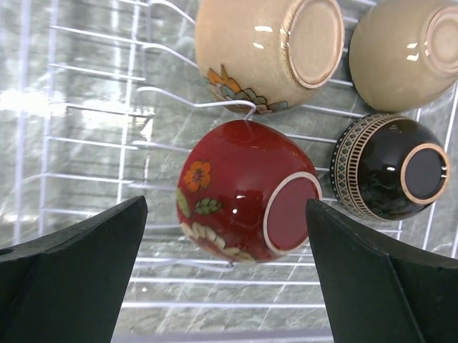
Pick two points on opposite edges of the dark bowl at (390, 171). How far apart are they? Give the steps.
Real size ≈ 9.9 cm
Opposite edges: (390, 114), (390, 219)
Size in the image = 219 - 114 = 105 px
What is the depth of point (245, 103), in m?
0.194
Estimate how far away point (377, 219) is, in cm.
27.2
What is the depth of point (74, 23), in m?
0.243
